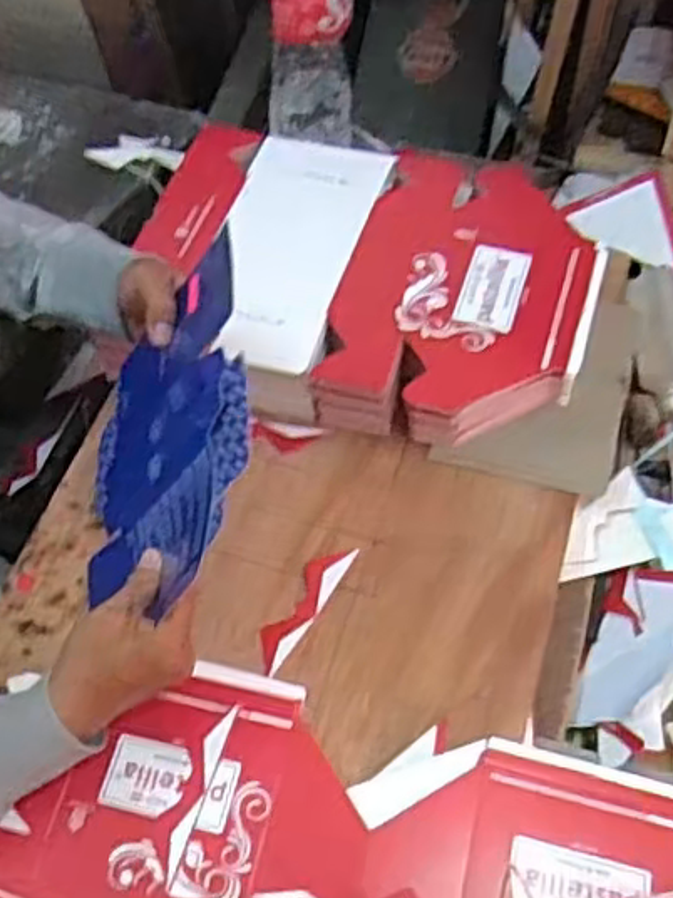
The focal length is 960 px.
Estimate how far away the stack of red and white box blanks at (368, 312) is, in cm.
85.0
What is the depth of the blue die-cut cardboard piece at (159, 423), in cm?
65.9
